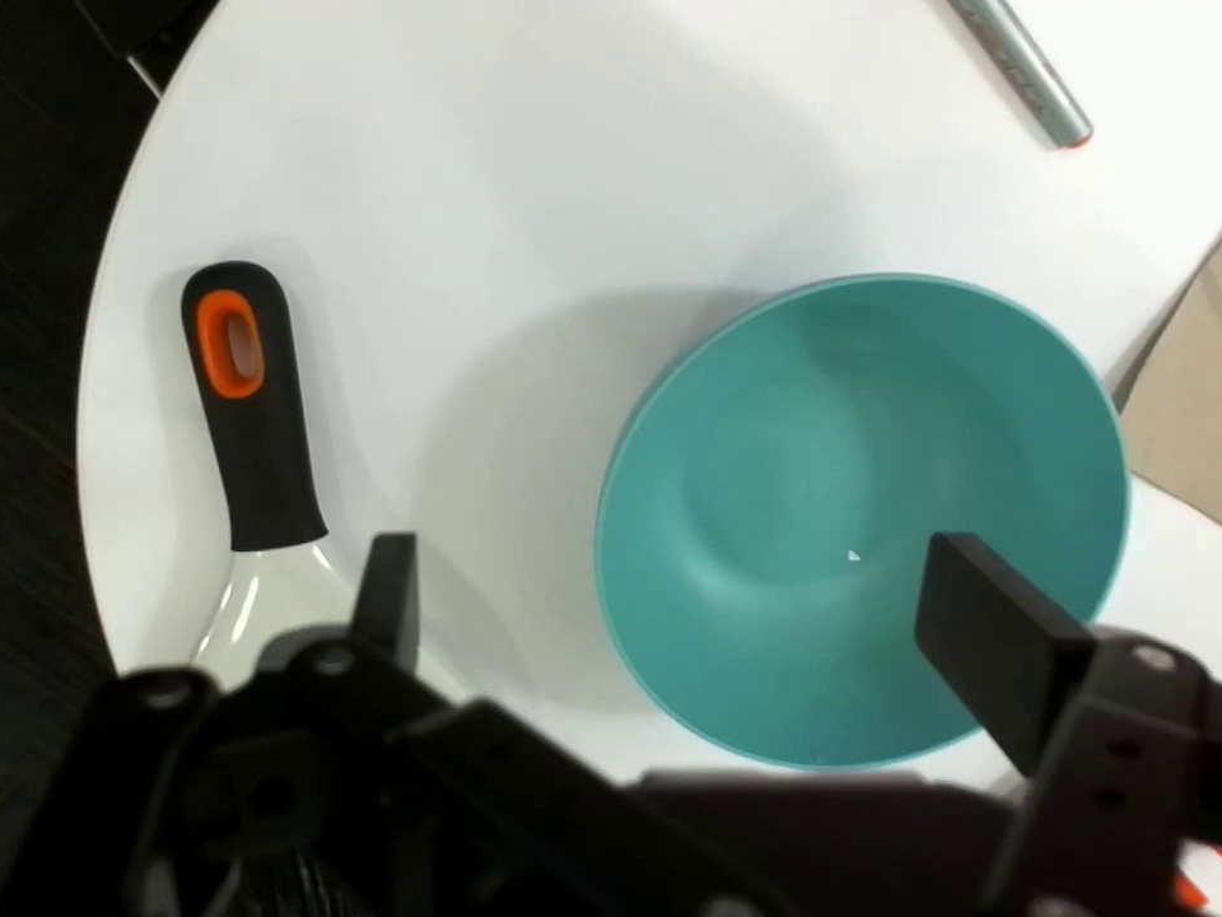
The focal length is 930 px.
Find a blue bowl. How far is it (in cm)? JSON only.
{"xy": [887, 415], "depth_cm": 37.0}
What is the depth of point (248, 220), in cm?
34.1
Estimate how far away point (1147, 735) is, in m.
0.093
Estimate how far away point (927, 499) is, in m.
0.380
